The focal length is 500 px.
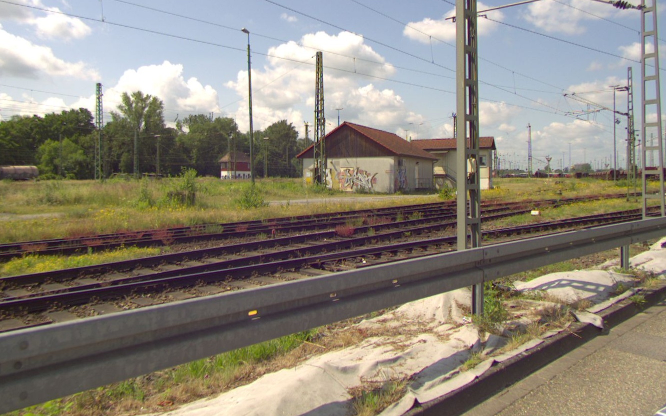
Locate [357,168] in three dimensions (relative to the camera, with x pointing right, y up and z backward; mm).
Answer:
(2140, 3560, -46460)

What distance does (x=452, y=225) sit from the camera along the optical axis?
1752 centimetres

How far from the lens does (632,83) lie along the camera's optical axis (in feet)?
113

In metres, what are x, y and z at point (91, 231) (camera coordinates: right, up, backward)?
(-7.18, -0.70, -14.16)

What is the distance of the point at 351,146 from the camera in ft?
153

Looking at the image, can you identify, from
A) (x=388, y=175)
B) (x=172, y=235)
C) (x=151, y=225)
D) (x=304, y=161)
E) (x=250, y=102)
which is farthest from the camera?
(x=304, y=161)

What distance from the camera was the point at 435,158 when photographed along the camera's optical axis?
5821cm

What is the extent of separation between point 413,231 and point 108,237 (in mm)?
8820

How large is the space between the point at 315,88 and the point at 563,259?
35477mm

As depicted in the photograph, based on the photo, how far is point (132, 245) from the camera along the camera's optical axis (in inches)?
478

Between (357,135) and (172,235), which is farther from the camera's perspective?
(357,135)

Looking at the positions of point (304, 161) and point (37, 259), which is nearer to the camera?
point (37, 259)

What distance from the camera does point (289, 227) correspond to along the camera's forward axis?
1619cm

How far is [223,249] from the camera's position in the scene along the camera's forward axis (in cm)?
1125

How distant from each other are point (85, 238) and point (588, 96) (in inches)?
1381

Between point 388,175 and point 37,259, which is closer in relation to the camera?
point 37,259

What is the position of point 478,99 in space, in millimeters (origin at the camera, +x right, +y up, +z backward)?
(1747, 1268, -6188)

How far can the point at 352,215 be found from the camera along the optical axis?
20.6 meters

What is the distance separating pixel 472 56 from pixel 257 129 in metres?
41.8

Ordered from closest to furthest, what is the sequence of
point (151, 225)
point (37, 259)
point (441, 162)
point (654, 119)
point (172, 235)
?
point (37, 259), point (654, 119), point (172, 235), point (151, 225), point (441, 162)

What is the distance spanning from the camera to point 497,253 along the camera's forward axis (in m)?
12.0

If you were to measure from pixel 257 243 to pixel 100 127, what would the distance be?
170 ft

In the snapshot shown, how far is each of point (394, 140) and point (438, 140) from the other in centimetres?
1480
